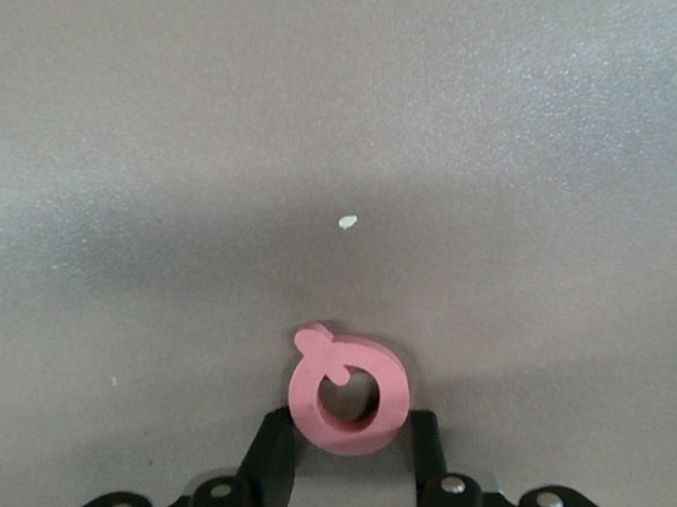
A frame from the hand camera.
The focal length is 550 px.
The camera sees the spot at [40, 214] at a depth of 16 centimeters.
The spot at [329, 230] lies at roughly 15 centimeters from the camera.
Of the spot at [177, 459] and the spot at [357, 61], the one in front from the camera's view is the spot at [357, 61].
